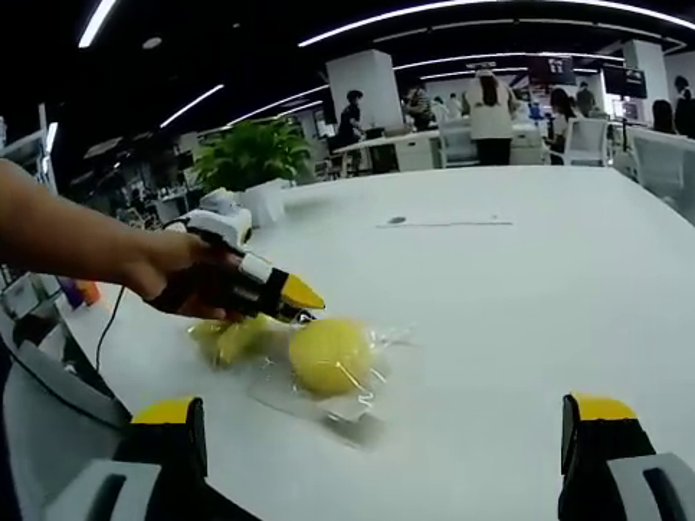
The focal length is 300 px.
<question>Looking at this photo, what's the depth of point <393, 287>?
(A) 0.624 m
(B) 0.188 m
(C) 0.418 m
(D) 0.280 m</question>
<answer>C</answer>
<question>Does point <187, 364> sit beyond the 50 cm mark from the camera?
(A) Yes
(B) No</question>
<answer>B</answer>
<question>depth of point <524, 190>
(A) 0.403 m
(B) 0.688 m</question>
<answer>B</answer>
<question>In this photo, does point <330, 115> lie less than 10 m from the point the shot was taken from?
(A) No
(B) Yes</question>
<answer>B</answer>
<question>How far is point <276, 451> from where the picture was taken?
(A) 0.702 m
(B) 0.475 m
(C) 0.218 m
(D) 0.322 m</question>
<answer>C</answer>
